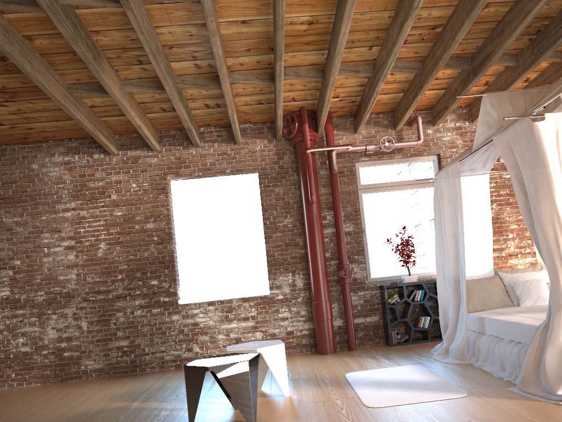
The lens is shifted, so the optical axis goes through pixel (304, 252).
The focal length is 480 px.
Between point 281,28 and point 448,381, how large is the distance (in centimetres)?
346

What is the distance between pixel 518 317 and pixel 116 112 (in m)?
5.28

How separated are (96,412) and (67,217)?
3230mm

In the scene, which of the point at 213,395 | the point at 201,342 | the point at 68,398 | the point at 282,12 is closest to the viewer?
the point at 282,12

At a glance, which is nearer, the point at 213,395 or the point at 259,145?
the point at 213,395

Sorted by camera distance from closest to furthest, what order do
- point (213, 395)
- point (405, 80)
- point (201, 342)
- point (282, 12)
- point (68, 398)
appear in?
1. point (282, 12)
2. point (213, 395)
3. point (68, 398)
4. point (405, 80)
5. point (201, 342)

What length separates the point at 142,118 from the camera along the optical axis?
6094mm

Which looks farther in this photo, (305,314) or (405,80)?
(305,314)

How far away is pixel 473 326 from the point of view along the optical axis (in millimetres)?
5185

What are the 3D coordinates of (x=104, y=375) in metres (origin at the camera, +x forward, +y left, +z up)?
(6.70, 2.77, -1.69)

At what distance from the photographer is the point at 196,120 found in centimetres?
667

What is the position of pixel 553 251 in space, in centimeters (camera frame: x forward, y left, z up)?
(361, -185, 1)

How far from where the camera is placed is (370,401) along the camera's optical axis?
394cm

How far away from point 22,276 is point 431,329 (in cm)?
580

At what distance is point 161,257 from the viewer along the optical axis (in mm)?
6835

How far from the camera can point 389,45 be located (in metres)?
4.92

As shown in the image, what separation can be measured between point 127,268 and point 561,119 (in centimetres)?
557

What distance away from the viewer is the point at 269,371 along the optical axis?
583cm

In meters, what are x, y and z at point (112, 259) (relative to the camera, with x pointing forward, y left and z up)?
(6.79, 2.71, -0.09)

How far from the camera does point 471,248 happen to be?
5.80 m

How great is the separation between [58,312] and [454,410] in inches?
217

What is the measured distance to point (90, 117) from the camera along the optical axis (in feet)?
19.5

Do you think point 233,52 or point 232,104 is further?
point 232,104
